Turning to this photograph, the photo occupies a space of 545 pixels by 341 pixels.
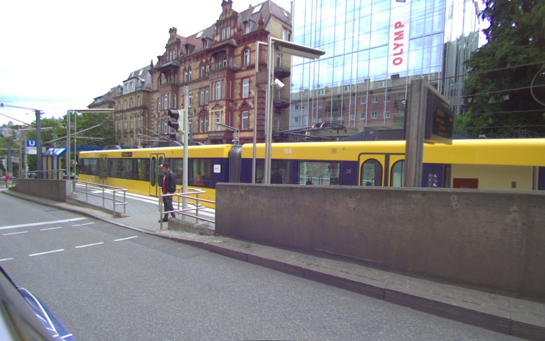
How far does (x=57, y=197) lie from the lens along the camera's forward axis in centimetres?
1450

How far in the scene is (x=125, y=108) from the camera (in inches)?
2185

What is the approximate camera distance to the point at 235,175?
1025 centimetres

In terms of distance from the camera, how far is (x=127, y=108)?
2143 inches

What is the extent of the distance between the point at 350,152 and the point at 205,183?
20.1ft

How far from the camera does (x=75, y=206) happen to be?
12.5 m

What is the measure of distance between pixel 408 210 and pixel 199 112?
38.6m

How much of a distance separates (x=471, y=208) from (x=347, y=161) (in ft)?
14.6

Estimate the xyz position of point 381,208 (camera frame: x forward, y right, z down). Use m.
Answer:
(3.73, 1.49, 0.50)

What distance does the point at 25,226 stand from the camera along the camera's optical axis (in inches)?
328

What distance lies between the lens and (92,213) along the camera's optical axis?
997cm

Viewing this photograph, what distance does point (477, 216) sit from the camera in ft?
9.97

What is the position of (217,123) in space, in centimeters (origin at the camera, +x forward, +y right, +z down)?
(2103, -374, -333)

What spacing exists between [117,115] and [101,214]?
54965 mm

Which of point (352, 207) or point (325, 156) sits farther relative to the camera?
point (325, 156)

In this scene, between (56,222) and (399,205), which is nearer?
(399,205)

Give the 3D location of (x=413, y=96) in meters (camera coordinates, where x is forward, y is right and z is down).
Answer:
(3.91, 2.01, -0.99)

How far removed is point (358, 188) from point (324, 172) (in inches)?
269

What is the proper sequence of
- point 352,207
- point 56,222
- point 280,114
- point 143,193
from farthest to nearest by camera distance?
point 280,114 → point 143,193 → point 56,222 → point 352,207

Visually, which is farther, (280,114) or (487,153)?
(280,114)

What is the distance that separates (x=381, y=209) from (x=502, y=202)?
4.07ft

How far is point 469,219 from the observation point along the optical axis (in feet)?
10.2

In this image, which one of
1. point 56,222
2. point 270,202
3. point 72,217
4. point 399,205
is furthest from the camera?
point 72,217
